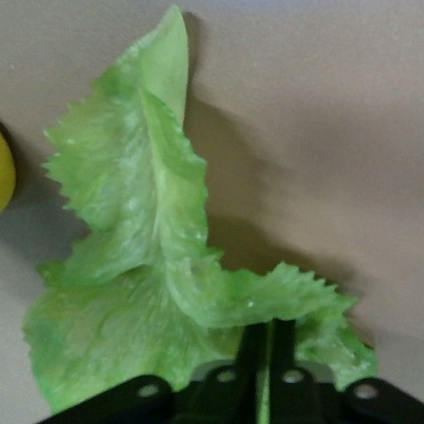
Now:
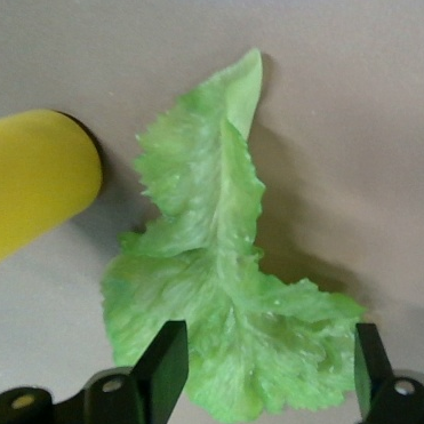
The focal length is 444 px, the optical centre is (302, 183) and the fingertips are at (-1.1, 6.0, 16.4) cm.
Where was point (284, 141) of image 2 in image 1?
[228, 116]
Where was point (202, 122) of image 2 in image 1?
[128, 109]
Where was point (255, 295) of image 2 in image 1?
[223, 302]
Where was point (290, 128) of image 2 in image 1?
[235, 102]
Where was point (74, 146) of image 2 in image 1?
out of view
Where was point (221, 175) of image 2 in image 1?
[154, 166]
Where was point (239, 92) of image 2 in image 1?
[161, 60]
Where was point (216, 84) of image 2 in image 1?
[135, 56]
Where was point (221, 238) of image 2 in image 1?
[166, 245]
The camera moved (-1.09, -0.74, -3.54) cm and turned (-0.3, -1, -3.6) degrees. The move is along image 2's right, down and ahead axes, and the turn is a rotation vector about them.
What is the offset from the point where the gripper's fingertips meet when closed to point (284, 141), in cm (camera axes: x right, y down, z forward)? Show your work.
In image 1: (228, 116)
Lens distortion: small
Corrected for the turn = (228, 116) rotated by (0.3, 1, 3.6) degrees = (240, 110)
Shift in x = 240 − 284 = -44 px
Pixels from centre = 240 − 302 = -62 px
Depth = (focal length × move right − pixels from centre × move ahead) ÷ shift = (444 × (-1.09) − (-62) × (-3.54)) ÷ (-44) = (-483.96 − 219.48) ÷ (-44) = -703.44 ÷ (-44) = 16.0 cm
Right of the camera = (x − centre x) × depth ÷ focal length = (284 − 302) × 16.0 ÷ 444 = -0.6 cm
Down from the camera = (y − centre y) × depth ÷ focal length = (141 − 183) × 16.0 ÷ 444 = -1.5 cm
Offset = (right, down, depth) − fingertips = (-0.6, -1.5, 16.0) − (-1.1, 6.0, 16.4) = (0.5, -7.5, -0.4) cm
Is that point where the fingertips would close? no
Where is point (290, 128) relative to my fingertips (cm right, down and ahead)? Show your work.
In image 1: (235, 102)
Lens distortion: small
Corrected for the turn = (235, 102) rotated by (0.3, 1, 3.6) degrees = (248, 96)
Shift in x = 248 − 290 = -42 px
Pixels from centre = 248 − 302 = -54 px
Depth = (focal length × move right − pixels from centre × move ahead) ÷ shift = (444 × (-1.09) − (-54) × (-3.54)) ÷ (-42) = (-483.96 − 191.16) ÷ (-42) = -675.12 ÷ (-42) = 16.1 cm
Right of the camera = (x − centre x) × depth ÷ focal length = (290 − 302) × 16.1 ÷ 444 = -0.4 cm
Down from the camera = (y − centre y) × depth ÷ focal length = (128 − 183) × 16.1 ÷ 444 = -2.0 cm
Offset = (right, down, depth) − fingertips = (-0.4, -2.0, 16.1) − (-1.1, 6.0, 16.4) = (0.7, -8.0, -0.3) cm
Is that point where the fingertips would close? no
